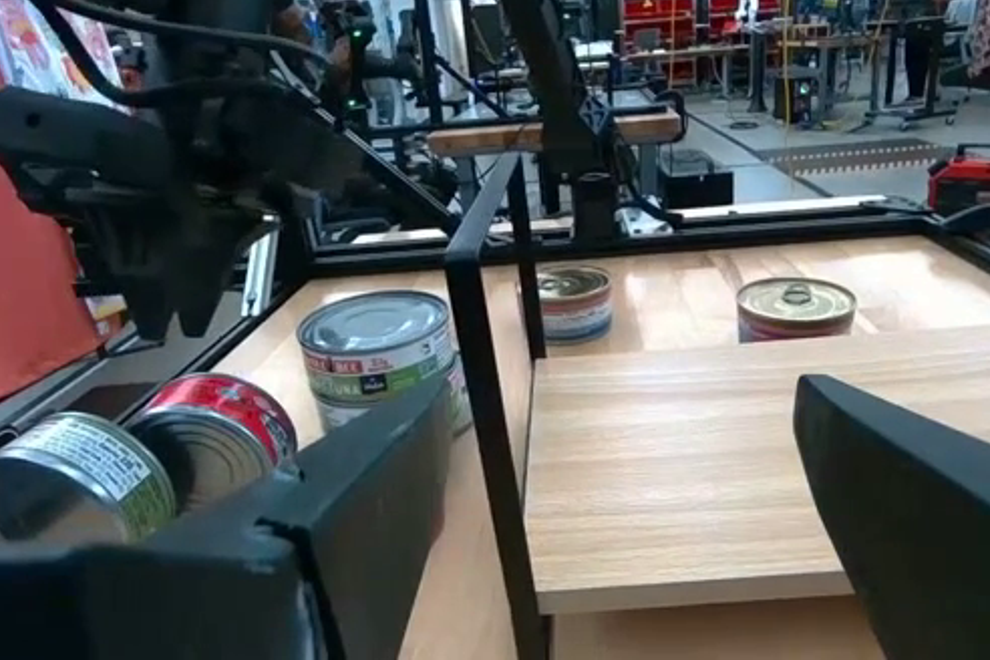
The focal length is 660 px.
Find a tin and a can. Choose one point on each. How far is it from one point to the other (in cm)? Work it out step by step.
Tin: pixel (789, 306), depth ≈ 48.0 cm
Can: pixel (69, 485), depth ≈ 29.6 cm
Offset across the image ≈ 39.9 cm
Depth offset = 48.0 − 29.6 = 18.4 cm
Total distance = √(offset across the image² + depth offset²) = √(39.9² + 18.4²) = 43.9 cm
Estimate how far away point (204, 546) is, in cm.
5.6
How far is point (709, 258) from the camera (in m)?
0.754
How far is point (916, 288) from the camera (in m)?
0.597
